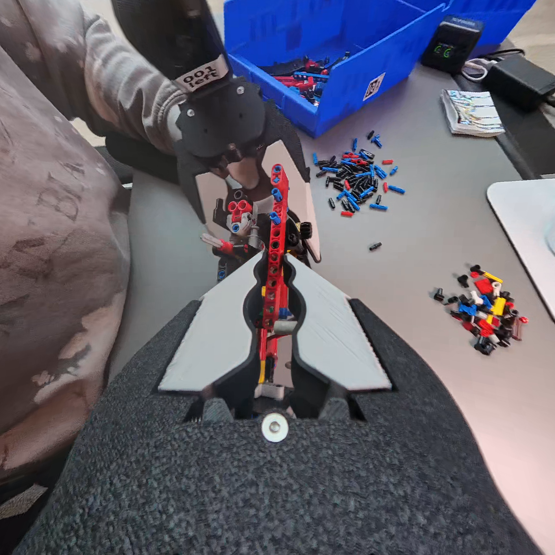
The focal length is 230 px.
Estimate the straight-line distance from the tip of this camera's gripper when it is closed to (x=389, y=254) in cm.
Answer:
20.6

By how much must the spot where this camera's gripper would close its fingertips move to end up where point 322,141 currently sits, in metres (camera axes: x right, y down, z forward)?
(0.072, -0.205, 0.222)

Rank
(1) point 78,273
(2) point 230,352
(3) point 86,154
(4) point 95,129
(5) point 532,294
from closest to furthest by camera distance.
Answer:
(2) point 230,352 < (1) point 78,273 < (3) point 86,154 < (5) point 532,294 < (4) point 95,129

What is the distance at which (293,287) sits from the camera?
10.3cm

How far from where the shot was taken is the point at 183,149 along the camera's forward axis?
0.196 m

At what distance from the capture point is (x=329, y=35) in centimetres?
48.0

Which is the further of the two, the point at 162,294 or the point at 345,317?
the point at 162,294

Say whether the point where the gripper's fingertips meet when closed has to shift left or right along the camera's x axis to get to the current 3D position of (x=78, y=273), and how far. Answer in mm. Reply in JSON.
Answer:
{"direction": "left", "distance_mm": 187}

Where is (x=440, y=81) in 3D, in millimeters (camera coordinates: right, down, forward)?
(308, -370, 440)

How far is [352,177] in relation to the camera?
0.343m

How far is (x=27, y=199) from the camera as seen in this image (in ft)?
0.599

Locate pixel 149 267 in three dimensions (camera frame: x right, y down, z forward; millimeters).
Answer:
(-158, -13, 287)

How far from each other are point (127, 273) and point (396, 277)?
31.9 centimetres

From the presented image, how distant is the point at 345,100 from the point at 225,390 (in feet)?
1.416

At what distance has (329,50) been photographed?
471 mm

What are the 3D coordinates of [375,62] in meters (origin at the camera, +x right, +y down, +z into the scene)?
(0.138, -0.305, 0.330)

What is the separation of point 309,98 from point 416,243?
11.16 inches

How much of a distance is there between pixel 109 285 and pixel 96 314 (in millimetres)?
30

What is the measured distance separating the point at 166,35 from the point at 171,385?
159mm

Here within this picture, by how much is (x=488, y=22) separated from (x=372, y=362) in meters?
0.753

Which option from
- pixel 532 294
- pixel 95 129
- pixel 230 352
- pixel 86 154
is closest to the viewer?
pixel 230 352

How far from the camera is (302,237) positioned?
167mm

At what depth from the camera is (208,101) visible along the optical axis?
186 mm

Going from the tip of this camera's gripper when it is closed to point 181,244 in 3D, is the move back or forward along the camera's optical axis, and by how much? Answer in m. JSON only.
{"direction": "forward", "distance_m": 0.147}

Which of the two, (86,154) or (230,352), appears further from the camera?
(86,154)

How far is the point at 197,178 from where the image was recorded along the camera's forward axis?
7.69 inches

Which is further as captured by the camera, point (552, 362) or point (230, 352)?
point (552, 362)
